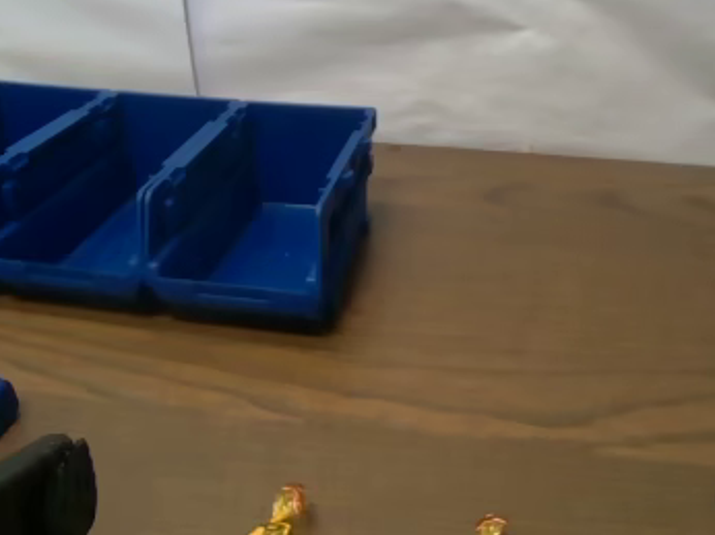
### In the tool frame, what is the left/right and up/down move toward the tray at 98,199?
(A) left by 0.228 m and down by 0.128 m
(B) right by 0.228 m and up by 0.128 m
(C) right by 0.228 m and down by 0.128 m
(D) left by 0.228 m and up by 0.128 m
A

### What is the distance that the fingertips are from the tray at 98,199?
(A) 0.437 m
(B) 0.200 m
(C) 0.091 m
A

